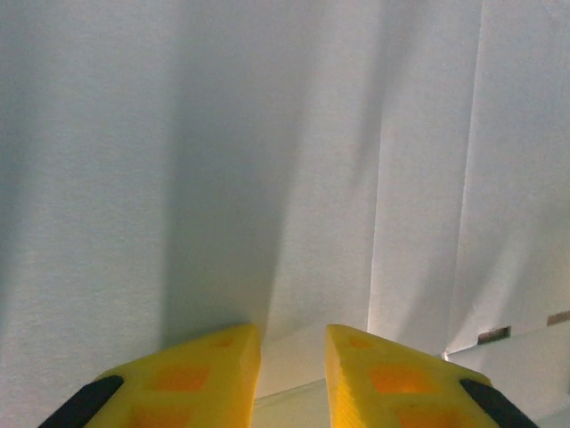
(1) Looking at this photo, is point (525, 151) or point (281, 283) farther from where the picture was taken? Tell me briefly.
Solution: My answer is point (525, 151).
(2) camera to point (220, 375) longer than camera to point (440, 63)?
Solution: Nope.
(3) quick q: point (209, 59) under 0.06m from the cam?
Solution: Nope.
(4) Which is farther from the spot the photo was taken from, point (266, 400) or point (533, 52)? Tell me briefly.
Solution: The farther one is point (533, 52).
